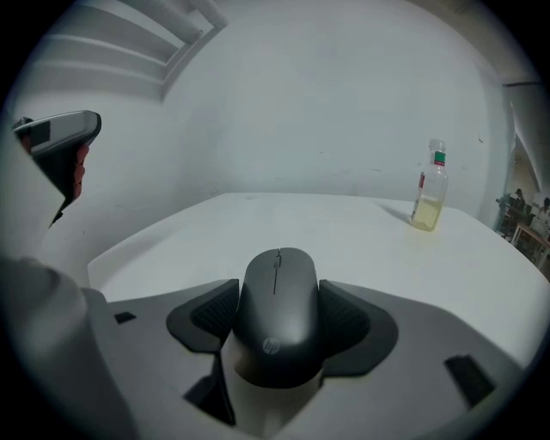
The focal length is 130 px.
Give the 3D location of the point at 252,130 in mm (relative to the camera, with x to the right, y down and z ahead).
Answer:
(-118, -428, 553)

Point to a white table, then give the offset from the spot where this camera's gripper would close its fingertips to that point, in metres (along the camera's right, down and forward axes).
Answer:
[362,237], offset (0.165, -0.018, 0.106)

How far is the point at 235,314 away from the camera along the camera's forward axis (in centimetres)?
7.9

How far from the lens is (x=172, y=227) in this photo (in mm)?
290

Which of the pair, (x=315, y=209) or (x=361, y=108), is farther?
(x=361, y=108)

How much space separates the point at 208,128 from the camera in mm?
581

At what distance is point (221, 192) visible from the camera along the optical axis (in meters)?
0.72

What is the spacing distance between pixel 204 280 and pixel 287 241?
0.14 meters

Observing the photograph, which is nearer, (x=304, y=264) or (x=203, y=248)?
(x=304, y=264)

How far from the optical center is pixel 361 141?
47.5 centimetres

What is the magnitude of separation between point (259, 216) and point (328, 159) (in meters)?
0.44

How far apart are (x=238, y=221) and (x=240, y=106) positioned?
23.51 inches

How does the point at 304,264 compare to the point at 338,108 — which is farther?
the point at 338,108

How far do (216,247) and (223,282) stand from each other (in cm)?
14.9

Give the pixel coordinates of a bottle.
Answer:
(429, 198)

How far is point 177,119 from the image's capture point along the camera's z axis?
57.0 centimetres

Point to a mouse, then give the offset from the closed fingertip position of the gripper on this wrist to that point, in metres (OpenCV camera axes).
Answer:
[277, 291], offset (0.007, -0.006, -0.029)

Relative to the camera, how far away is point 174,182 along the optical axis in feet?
2.49

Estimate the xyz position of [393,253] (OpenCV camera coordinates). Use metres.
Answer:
(0.187, 0.056, 0.163)

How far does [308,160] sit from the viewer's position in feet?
1.85
